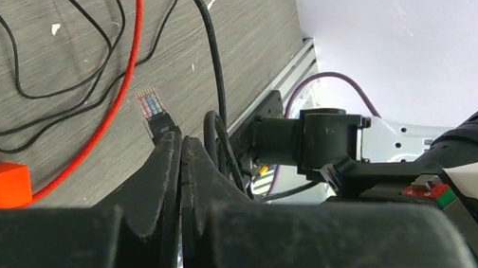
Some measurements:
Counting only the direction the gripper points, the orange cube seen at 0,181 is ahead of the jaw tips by 3.4 centimeters.
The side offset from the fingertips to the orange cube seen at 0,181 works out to 10.8 centimeters left.
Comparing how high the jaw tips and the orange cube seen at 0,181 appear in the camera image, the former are higher.
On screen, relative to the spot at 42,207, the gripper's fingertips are higher.
